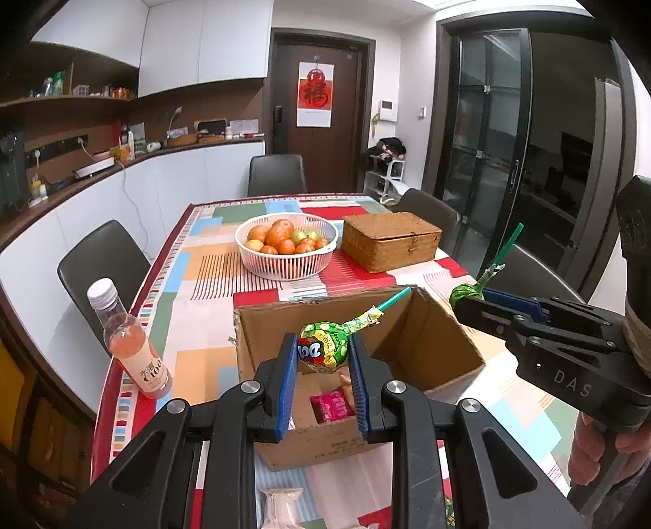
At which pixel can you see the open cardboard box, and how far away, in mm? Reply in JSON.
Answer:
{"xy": [427, 350], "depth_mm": 306}

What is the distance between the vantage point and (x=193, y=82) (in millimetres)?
1205

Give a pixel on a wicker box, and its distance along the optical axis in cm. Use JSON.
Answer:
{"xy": [391, 240], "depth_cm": 57.5}

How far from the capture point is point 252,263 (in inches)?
21.76

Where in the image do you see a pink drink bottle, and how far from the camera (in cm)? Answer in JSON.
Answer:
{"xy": [134, 346], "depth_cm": 24.4}

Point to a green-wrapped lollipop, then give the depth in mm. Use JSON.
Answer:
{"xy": [326, 348], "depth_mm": 107}

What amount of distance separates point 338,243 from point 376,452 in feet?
1.89

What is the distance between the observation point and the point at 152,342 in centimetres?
37.5

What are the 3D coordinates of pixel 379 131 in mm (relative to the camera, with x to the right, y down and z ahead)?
(553, -1406, 2085)

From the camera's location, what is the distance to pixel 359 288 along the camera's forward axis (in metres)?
0.56

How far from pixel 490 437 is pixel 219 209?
42.56 inches

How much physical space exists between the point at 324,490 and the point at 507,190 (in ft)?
5.46

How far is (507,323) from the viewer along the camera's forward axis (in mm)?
107

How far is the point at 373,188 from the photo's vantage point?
2291mm

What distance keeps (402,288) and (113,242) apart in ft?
2.92

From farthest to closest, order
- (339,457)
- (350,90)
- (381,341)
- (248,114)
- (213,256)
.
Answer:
1. (350,90)
2. (248,114)
3. (213,256)
4. (381,341)
5. (339,457)

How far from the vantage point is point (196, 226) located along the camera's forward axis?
0.82 m

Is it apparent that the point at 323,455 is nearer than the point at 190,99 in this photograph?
Yes

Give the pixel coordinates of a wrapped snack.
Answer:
(281,509)

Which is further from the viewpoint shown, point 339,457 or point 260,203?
point 260,203

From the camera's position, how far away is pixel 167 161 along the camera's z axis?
1.49 m

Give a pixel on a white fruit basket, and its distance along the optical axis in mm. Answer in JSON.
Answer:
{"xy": [287, 244], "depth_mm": 551}

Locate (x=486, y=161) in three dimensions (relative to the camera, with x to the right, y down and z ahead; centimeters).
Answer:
(109.7, -77.2, 128.2)
